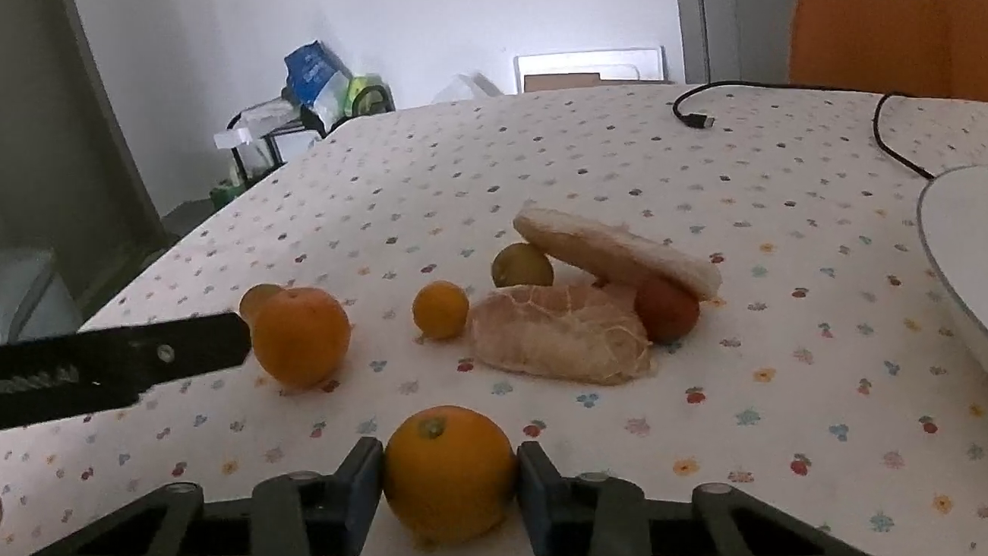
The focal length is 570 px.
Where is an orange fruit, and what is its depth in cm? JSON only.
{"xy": [450, 463], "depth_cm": 12.1}
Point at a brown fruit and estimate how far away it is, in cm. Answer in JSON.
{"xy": [670, 312], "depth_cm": 19.8}
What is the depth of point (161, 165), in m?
2.447
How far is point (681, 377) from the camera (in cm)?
19.1
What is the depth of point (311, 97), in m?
1.757
